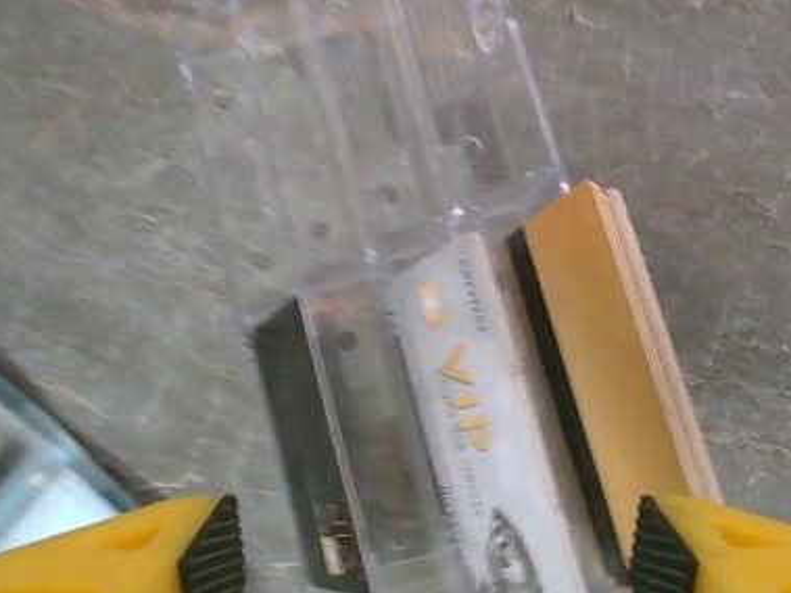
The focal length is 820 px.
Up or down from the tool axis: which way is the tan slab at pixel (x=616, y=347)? down
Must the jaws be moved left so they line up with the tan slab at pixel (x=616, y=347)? no
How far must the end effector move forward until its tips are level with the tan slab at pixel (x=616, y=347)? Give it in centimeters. 7.0
